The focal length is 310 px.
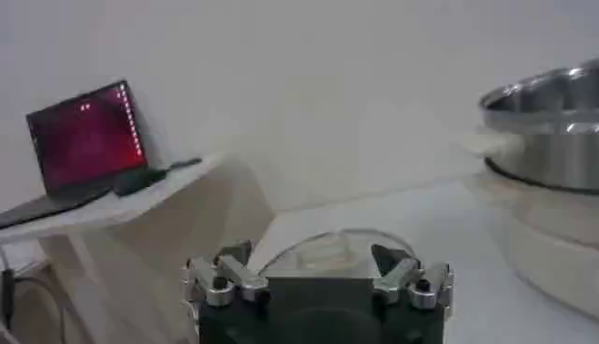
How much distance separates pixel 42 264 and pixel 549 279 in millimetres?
1463

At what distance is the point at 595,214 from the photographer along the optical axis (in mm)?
259

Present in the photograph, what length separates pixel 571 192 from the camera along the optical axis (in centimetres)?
26.6

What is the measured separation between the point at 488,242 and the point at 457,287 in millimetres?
112

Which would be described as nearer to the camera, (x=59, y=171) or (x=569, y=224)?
(x=569, y=224)

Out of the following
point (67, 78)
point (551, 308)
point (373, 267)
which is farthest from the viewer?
point (67, 78)

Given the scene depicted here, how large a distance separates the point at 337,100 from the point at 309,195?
0.862 ft

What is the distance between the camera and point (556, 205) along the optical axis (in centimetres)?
28.5

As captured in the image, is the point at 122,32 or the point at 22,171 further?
the point at 22,171

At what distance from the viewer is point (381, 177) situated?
0.766 metres

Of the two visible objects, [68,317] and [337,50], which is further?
[68,317]

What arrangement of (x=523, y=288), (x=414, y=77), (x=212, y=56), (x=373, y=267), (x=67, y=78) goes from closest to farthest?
1. (x=523, y=288)
2. (x=373, y=267)
3. (x=414, y=77)
4. (x=212, y=56)
5. (x=67, y=78)

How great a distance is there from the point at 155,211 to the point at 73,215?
1.358 feet

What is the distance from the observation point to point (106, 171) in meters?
0.922

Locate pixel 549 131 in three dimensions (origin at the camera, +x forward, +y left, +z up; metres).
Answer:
(0.269, -0.222, 0.036)

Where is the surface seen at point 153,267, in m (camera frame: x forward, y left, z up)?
(1.086, 0.510, -0.337)

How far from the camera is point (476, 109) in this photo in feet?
2.166

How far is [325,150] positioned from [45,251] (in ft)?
3.664

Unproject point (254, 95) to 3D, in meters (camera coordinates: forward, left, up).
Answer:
(0.793, 0.111, 0.197)

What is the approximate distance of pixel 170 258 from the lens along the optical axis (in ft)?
3.450

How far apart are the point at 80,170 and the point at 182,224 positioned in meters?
0.352

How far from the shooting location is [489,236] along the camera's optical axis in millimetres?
484

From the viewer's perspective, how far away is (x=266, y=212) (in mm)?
894
